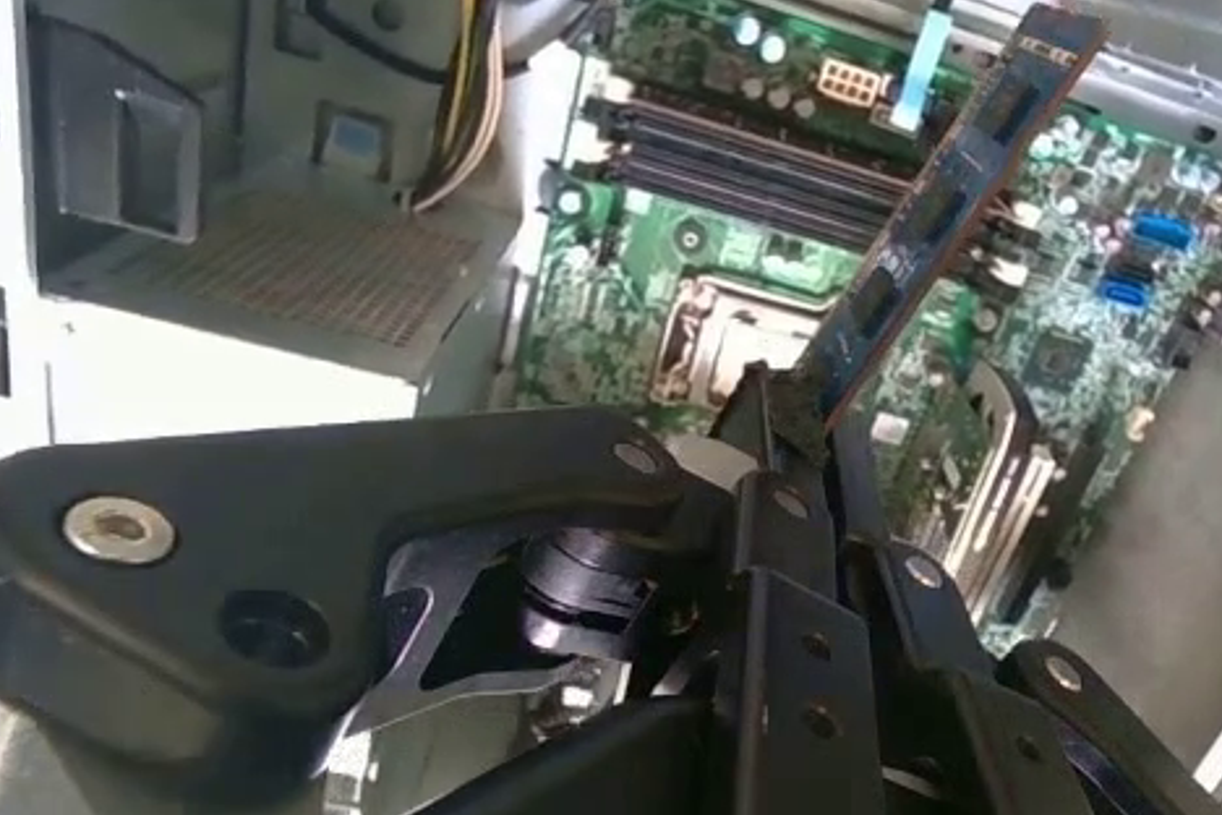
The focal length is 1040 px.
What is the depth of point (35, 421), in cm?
23.1
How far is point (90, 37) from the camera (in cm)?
20.3
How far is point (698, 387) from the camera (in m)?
0.39
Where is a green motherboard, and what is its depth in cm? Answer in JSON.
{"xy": [1082, 275], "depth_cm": 38.1}
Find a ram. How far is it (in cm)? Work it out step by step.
Pixel: (967, 197)
Edge pixels: (817, 387), (1075, 13)
Apparent size = sqrt((1075 - 817)**2 + (387 - 13)**2) = 454 px
Real size ~ 6.2 cm
Depth = focal length * real size / apparent size = 1040 * 6.2 / 454 = 14.2 cm
